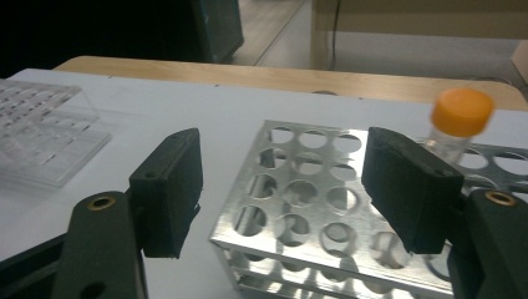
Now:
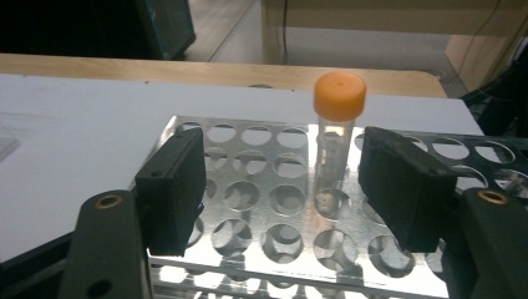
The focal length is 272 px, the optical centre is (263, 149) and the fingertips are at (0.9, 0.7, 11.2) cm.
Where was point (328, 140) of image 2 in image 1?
[441, 152]
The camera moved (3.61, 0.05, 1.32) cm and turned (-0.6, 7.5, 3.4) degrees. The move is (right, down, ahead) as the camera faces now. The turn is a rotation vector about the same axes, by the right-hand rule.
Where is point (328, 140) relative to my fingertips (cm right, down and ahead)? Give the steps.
Match in image 1: (441, 152)
Lens distortion: small
Corrected for the turn = (441, 152) rotated by (0.6, -7.5, -3.4) degrees = (394, 140)
Parallax in x = 394 - 328 = 66 px
Pixels from centre = 394 - 263 = 131 px
Depth = (focal length * move right - pixels from centre * move ahead) / parallax = (272 * 3.61 - 131 * 1.32) / 66 = (981.92 - 172.92) / 66 = 809 / 66 = 12.3 cm
Right of the camera = (x - centre x) * depth / focal length = (328 - 263) * 12.3 / 272 = 2.9 cm
Down from the camera = (y - centre y) * depth / focal length = (140 - 149) * 12.3 / 272 = -0.4 cm
From the fingertips = (right, down, depth) - fingertips = (2.9, -0.4, 12.3) - (0.9, 0.7, 11.2) = (2.0, -1.1, 1.1) cm
Would closing now pinch that exact spot? maybe
